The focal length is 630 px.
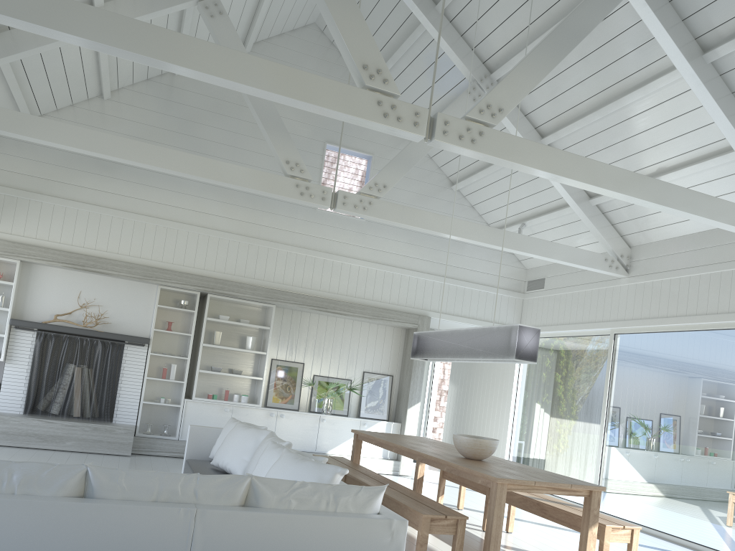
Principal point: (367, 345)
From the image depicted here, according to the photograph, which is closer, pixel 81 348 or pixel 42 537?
pixel 42 537

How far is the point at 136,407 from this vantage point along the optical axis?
823cm

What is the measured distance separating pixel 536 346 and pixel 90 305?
5.80 metres

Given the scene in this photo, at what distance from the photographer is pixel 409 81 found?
28.4 feet

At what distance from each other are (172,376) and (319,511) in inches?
228

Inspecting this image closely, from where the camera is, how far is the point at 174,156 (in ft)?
20.3

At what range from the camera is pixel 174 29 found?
23.9 ft

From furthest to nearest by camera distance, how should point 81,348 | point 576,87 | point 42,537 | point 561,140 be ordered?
point 81,348, point 561,140, point 576,87, point 42,537

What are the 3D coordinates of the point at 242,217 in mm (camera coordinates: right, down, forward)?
(-1719, -1746, 8684)

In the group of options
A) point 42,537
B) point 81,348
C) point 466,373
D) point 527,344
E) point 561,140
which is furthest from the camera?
point 466,373

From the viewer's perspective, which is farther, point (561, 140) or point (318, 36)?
point (318, 36)

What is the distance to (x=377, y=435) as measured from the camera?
6480mm

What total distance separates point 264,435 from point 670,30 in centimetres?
500

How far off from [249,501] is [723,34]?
5393mm

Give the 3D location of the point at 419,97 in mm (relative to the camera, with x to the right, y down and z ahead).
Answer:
(722, -3429, 8780)

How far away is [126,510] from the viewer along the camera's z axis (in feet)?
9.28

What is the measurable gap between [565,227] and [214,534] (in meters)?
7.21

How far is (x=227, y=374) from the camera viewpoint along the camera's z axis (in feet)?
28.3

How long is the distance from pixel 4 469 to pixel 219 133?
6772mm

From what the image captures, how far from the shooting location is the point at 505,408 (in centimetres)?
1030

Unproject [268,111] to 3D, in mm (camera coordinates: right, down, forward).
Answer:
(-1015, -2402, 6509)

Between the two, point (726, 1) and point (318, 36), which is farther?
point (318, 36)

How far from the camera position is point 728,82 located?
18.4 ft
